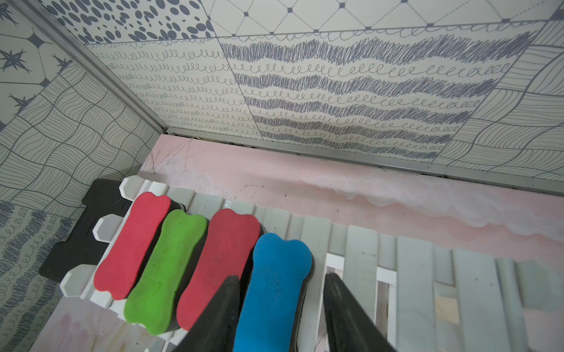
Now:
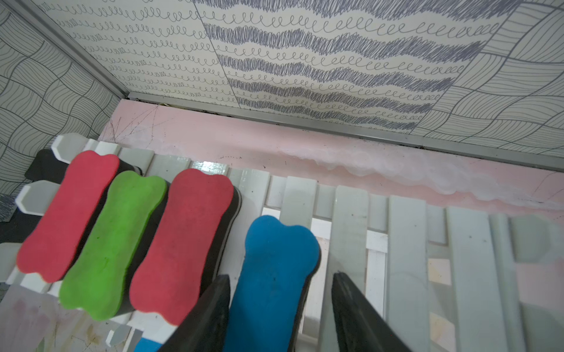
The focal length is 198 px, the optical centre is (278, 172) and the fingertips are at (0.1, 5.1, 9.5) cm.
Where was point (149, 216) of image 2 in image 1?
[193, 248]
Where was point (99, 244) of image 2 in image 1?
[154, 270]
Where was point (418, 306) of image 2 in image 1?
[426, 343]
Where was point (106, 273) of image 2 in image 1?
[159, 295]
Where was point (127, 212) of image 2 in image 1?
[176, 244]
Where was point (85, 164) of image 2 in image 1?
[145, 203]
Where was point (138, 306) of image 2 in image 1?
[183, 324]
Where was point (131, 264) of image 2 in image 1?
[178, 288]
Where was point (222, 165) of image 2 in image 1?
[249, 203]
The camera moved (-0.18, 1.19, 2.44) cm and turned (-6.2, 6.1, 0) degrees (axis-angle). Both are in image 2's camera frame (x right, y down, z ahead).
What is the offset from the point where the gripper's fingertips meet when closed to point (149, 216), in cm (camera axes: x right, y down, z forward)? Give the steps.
Match in image 1: (193, 248)
Lens distortion: small
With the camera's turn undone = (193, 248) rotated by (6.2, -6.1, 0) degrees = (170, 228)
Shift in x = 170 - 149 = 21 px
Pixels from centre = 170 - 278 = -108 px
Depth = (focal length * move right - pixels from centre * move ahead) / shift = (198 * (-0.18) - (-108) * 2.44) / 21 = (-35.64 - (-263.52)) / 21 = 227.88 / 21 = 10.9 cm
Right of the camera ≈ -7.2 cm
Down from the camera ≈ 2.3 cm
Offset = (right, down, depth) - fingertips = (-7.2, 2.3, 10.9) - (0.1, 5.1, 9.5) = (-7.3, -2.8, 1.4) cm
Would closing now pinch that exact spot? no
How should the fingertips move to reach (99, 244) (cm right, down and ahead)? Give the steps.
Match in image 1: (154, 270)
Lens distortion: small
With the camera's turn undone = (154, 270) rotated by (6.2, -6.1, 0) degrees = (129, 251)
Shift in x = 129 - 99 = 30 px
Pixels from centre = 129 - 278 = -149 px
Depth = (focal length * move right - pixels from centre * move ahead) / shift = (198 * (-0.18) - (-149) * 2.44) / 30 = (-35.64 - (-363.56)) / 30 = 327.92 / 30 = 10.9 cm
Right of the camera ≈ -9.9 cm
Down from the camera ≈ 3.7 cm
Offset = (right, down, depth) - fingertips = (-9.9, 3.7, 10.9) - (0.1, 5.1, 9.5) = (-10.0, -1.4, 1.4) cm
Would closing now pinch that exact spot? no
